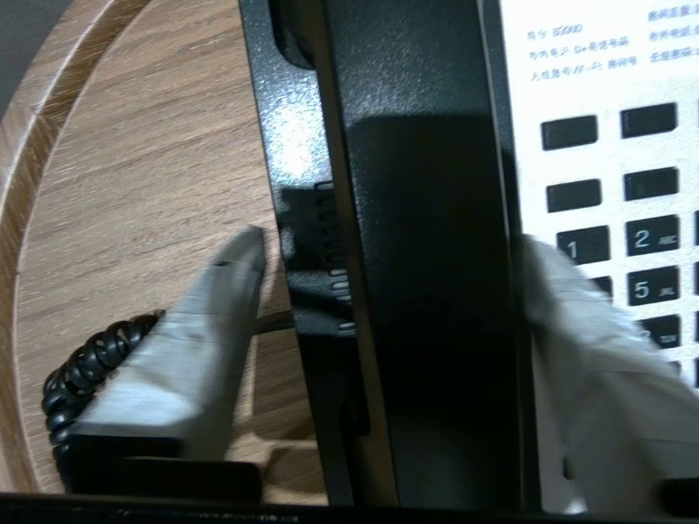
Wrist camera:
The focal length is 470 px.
### The phone handset at (421, 290) is how far from the camera?
Close to 85 mm.

### Depth of the surface at (83, 196) minus depth of the surface at (433, 77)?
My estimate is 94 mm.

### How far apart, point to point, are the surface at (319, 467) and the phone handset at (421, 290)?
Best guess: 133 mm.

### What is the distance between the surface at (374, 156) and the surface at (681, 307), measured point to point?
I'd say 117 mm.

### Which of these two is further from the camera: the surface at (374, 156), the surface at (681, 307)?
My answer is the surface at (681, 307).

### The surface at (319, 467) or the surface at (462, 320), which one's closer?
The surface at (462, 320) is nearer the lens.

### How far does the camera sit from the surface at (288, 450)?
Depth: 191 mm.

